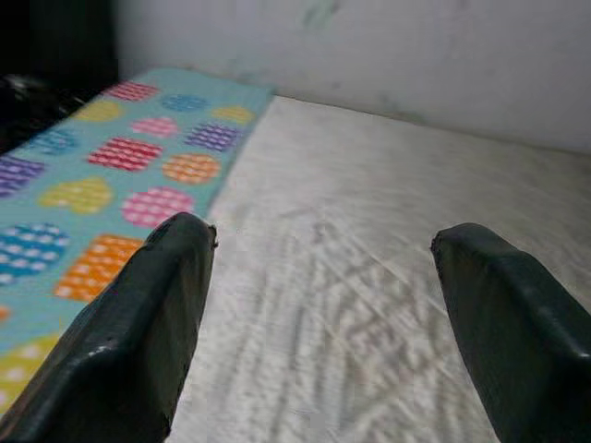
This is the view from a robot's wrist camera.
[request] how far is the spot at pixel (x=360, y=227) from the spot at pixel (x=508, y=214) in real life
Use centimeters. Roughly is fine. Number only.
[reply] 41
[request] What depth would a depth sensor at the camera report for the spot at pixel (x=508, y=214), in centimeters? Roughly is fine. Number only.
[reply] 91
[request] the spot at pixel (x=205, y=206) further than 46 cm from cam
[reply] Yes.
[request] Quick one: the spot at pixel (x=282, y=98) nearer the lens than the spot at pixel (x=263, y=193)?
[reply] No.
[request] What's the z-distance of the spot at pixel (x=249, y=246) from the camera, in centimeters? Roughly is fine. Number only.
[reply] 68
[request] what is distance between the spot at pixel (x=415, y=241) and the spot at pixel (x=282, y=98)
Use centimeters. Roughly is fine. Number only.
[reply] 77
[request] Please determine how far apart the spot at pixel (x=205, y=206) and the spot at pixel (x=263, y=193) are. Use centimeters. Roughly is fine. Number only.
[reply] 14
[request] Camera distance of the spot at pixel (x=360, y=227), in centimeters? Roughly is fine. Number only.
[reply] 78
